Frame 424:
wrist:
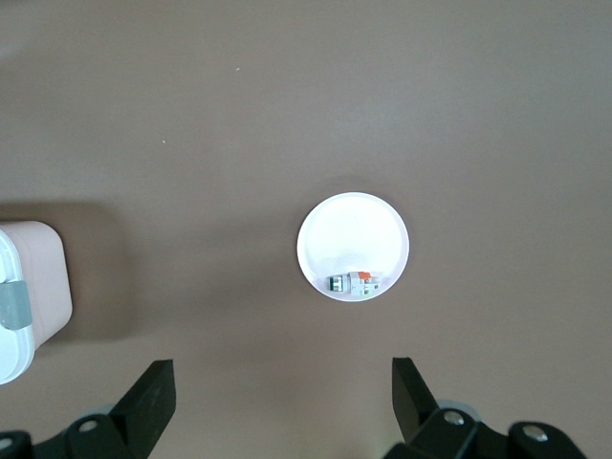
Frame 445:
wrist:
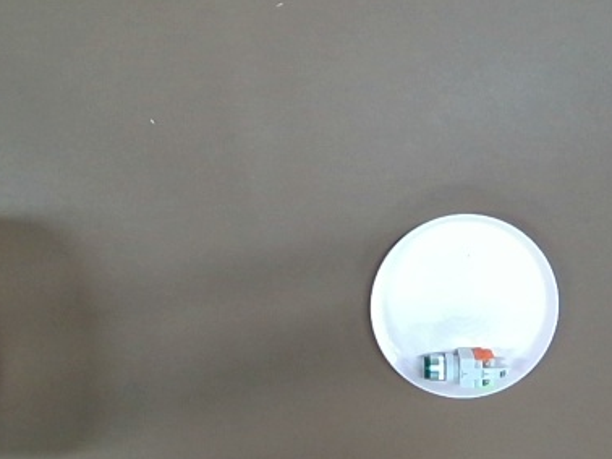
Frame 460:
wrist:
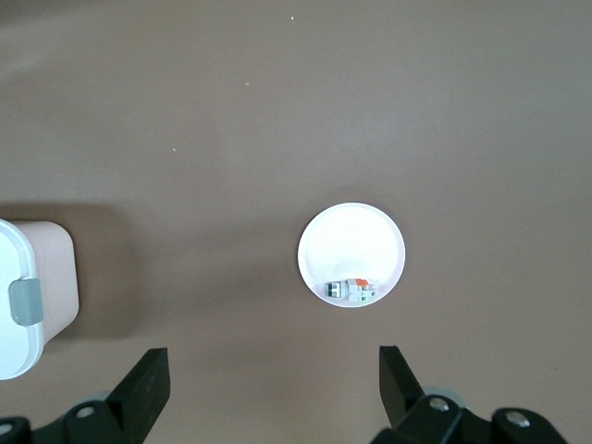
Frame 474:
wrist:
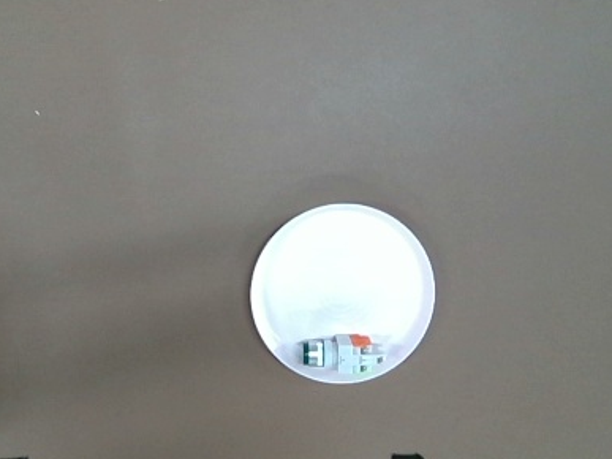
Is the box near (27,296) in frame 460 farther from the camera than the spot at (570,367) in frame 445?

No.

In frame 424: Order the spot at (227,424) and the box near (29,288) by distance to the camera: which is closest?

The box near (29,288).

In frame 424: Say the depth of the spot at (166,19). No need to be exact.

575mm.

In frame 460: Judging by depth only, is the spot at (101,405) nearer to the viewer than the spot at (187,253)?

Yes.

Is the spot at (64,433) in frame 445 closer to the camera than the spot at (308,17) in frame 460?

No.

